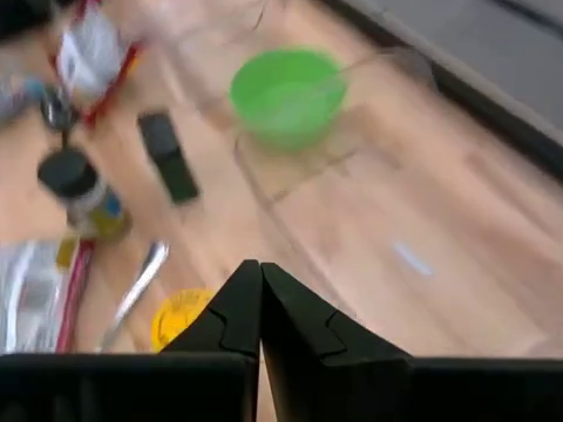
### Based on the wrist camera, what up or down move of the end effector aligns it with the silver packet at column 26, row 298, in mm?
124 mm down

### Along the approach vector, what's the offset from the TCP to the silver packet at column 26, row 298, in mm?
180 mm

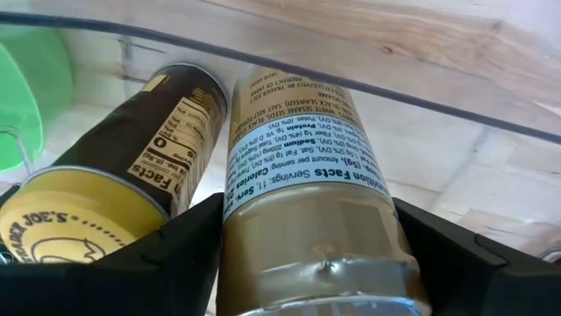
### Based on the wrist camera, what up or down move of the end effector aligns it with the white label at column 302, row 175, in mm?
23 mm up

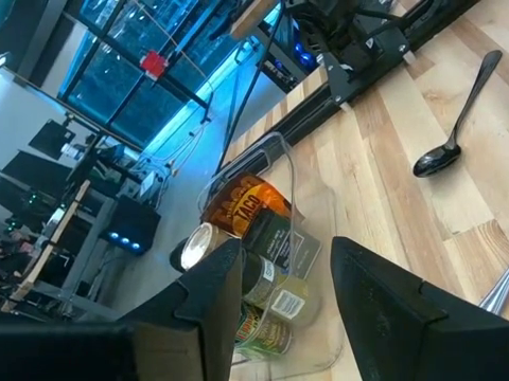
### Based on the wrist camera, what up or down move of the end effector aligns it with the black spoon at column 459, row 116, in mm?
10 mm up

